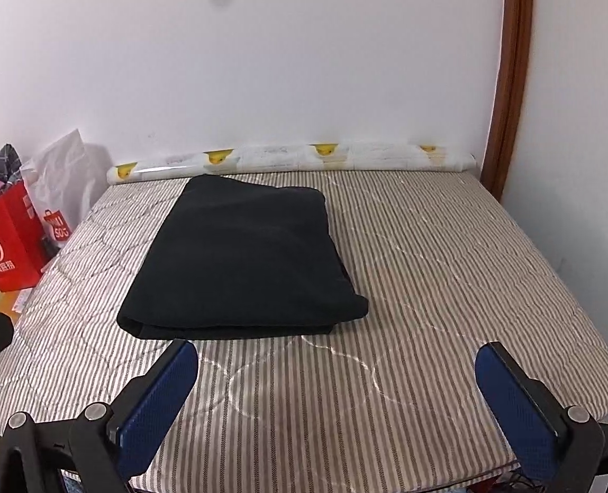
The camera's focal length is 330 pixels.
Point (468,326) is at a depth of 14.1 in.
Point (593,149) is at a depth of 16.5 in.
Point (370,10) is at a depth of 23.3 in.
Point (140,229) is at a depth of 21.5 in.
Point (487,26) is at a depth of 23.6 in.
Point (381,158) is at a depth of 27.9 in.
